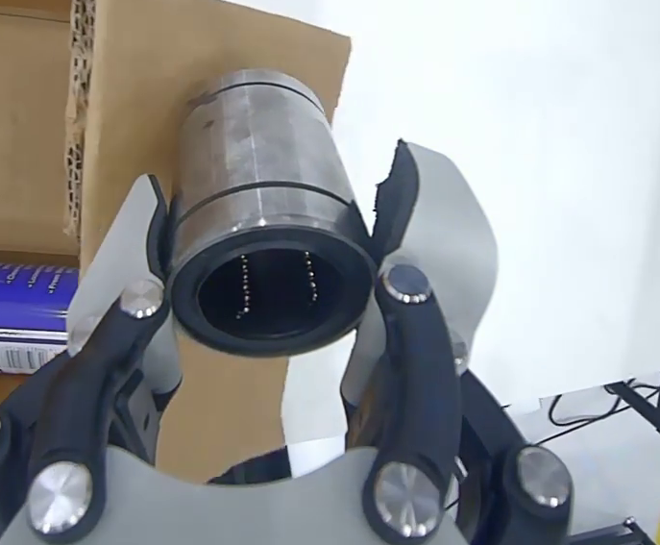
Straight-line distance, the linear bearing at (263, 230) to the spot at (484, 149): 283mm.
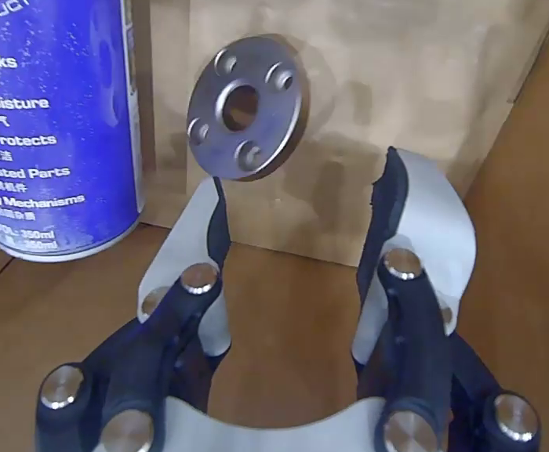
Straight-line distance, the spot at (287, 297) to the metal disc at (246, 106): 104mm.
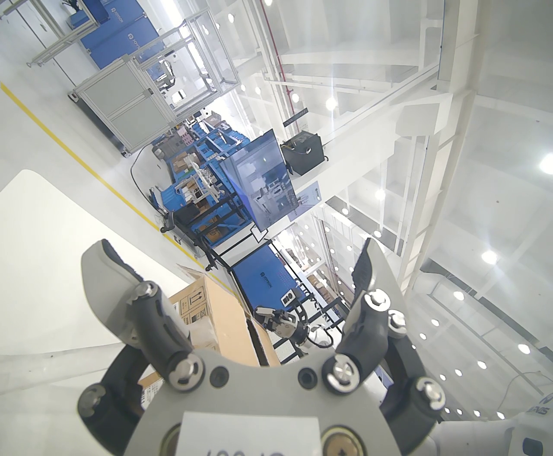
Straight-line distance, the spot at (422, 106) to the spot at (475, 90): 762mm.
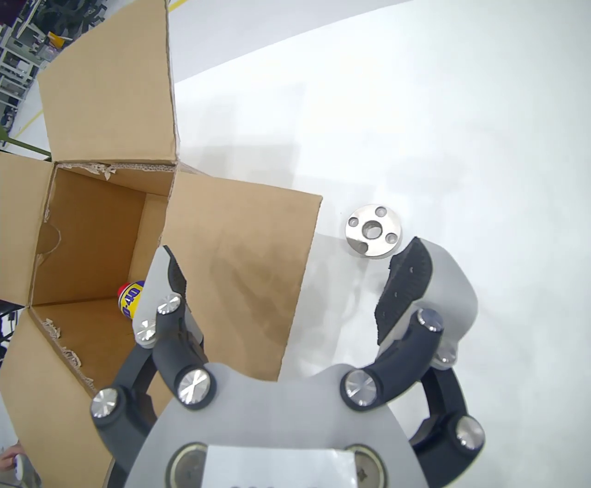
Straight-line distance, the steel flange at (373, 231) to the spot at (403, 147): 104mm.
